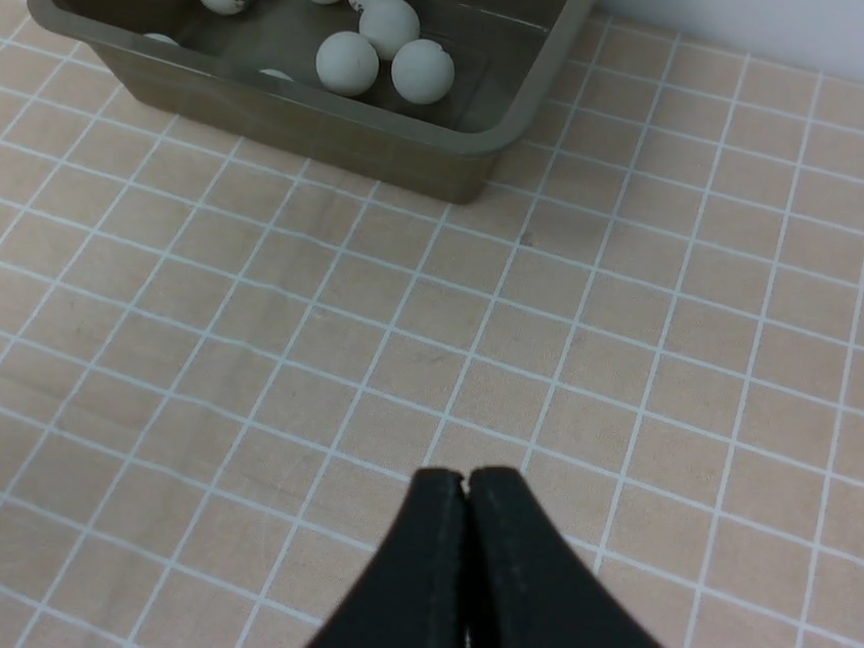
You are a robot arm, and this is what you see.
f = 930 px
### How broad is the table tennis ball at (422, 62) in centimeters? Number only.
3.9

